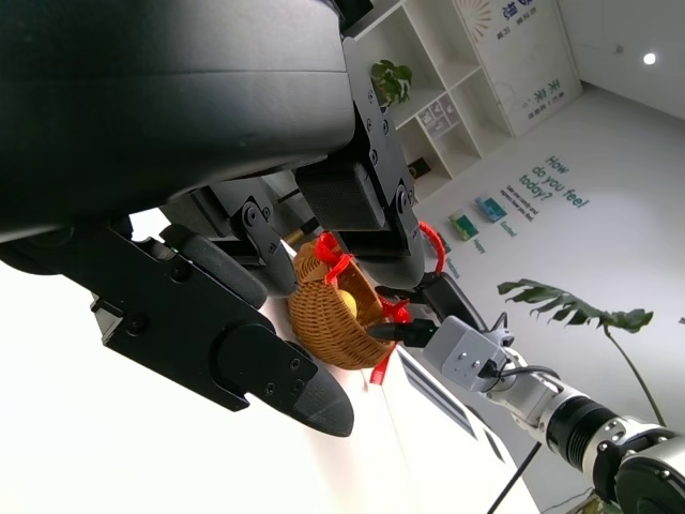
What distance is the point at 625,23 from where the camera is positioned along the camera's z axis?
287.7cm

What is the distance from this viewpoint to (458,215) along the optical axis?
3.734 metres

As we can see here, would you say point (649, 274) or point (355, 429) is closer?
point (355, 429)

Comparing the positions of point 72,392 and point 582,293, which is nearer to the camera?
point 72,392

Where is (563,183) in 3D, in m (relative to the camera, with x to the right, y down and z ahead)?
(1.679, -0.573, 3.294)

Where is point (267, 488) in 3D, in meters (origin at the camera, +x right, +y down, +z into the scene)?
(-0.065, 0.184, 0.334)

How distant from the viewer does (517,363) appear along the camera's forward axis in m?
0.455

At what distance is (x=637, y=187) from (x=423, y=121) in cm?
174.3

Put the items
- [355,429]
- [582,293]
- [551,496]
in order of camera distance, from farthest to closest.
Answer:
[582,293], [551,496], [355,429]

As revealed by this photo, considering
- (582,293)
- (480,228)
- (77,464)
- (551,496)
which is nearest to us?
(77,464)

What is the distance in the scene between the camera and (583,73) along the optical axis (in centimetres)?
360.4

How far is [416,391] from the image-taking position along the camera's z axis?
86.3cm

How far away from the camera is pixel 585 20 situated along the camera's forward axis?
3.184m

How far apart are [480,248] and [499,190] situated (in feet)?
1.976

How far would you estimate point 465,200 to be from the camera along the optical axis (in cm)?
379.4

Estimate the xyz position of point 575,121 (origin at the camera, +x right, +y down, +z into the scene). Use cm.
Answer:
(192.2, -114.9, 356.7)

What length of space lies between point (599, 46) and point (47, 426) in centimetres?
404.6

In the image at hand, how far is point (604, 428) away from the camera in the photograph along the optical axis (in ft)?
1.250

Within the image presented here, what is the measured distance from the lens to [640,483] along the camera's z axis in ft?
1.038

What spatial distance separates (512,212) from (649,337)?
4.511 ft

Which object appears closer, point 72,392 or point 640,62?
point 72,392

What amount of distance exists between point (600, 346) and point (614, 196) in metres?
1.144

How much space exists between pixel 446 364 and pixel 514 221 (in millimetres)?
3256
